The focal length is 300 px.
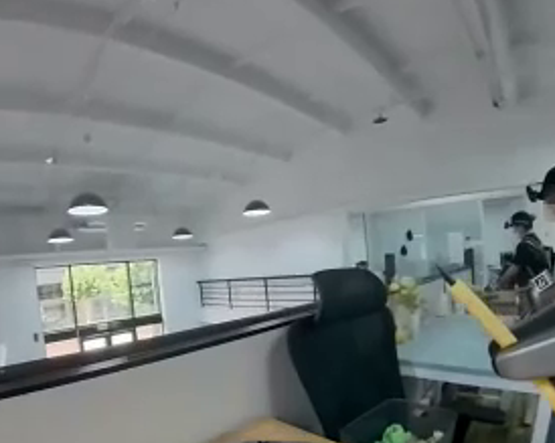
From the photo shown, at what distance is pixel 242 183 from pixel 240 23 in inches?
162.06

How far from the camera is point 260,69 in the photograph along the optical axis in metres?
4.121

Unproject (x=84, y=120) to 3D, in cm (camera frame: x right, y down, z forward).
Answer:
(-272.7, -157.7, 402.0)

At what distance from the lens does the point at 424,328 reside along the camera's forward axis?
162.4cm

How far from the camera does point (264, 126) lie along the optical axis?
18.271 ft

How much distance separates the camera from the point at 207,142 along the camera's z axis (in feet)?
18.204

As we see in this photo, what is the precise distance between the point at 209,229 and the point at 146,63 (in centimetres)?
405.1

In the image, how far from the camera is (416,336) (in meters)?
1.460

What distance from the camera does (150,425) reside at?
53.9cm

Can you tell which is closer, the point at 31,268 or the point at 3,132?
the point at 3,132

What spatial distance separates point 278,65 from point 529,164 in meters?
3.956

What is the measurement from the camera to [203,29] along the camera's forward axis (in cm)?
321.9

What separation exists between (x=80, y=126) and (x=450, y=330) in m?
5.120

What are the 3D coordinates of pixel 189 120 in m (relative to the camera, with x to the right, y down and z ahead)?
(-1.418, -1.701, 4.992)

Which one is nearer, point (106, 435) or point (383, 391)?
point (106, 435)

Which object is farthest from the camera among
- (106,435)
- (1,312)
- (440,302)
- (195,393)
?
(1,312)

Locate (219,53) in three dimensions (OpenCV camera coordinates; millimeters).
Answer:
(-684, -2105, 3693)

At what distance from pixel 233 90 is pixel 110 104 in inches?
68.84

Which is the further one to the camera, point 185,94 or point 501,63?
point 185,94

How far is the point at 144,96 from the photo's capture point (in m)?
4.113

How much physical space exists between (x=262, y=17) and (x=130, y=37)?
136.8 centimetres

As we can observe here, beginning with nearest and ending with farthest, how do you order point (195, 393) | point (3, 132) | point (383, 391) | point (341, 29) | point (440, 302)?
point (195, 393), point (383, 391), point (440, 302), point (341, 29), point (3, 132)

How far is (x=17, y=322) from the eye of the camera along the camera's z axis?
178.63 inches
